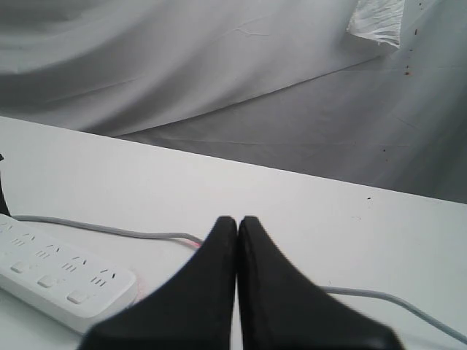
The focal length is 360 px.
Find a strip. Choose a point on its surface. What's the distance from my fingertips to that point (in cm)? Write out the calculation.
Where the fingertips would meet: at (237, 260), depth ≈ 12.0 cm
Strip: at (58, 277), depth ≈ 37.3 cm
Forward = object depth − fingertip depth = 37.3 − 12.0 = 25.3 cm
Right of the fingertips ≈ -18.0 cm
Down from the fingertips ≈ 8.8 cm
Distance = √(forward² + right² + down²) = √(25.3² + (-18.0)² + 8.8²) = 32.3 cm
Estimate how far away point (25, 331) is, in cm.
34.4
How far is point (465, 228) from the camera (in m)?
0.56
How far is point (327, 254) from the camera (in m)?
0.48
